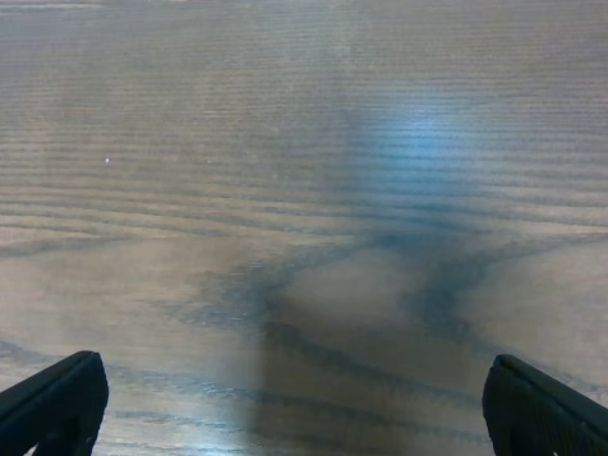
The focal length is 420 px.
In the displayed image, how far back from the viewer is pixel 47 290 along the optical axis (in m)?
0.213

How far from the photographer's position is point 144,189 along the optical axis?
0.231 m

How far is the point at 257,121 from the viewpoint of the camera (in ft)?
0.795

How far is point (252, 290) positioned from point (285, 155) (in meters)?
0.078

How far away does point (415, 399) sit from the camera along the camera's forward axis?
0.591ft

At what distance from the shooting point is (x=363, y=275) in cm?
20.3

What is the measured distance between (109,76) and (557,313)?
290 mm

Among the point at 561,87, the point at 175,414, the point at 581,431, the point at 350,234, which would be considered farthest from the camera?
the point at 561,87

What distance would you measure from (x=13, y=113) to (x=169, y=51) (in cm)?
10.9

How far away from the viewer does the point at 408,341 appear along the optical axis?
189 millimetres

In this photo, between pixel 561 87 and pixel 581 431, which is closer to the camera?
pixel 581 431

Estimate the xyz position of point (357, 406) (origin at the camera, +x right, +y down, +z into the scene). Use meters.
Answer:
(0.023, 0.078, 0.181)

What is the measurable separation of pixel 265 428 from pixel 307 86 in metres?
0.187

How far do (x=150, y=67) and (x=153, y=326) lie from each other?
0.169 m

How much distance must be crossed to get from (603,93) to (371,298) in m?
0.173

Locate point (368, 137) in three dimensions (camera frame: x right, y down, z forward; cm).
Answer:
(3.6, -5.0, 23.2)

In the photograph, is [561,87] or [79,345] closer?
[79,345]

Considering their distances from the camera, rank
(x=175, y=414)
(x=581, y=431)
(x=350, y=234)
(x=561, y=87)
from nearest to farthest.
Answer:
(x=581, y=431) → (x=175, y=414) → (x=350, y=234) → (x=561, y=87)

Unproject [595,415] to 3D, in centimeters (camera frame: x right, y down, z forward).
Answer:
(4.6, 3.0, 6.7)

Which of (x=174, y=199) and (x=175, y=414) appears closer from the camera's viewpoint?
(x=175, y=414)

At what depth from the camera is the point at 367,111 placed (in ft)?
0.782

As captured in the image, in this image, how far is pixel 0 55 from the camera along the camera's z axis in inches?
11.21

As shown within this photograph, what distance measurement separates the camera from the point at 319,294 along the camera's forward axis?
20.1 cm
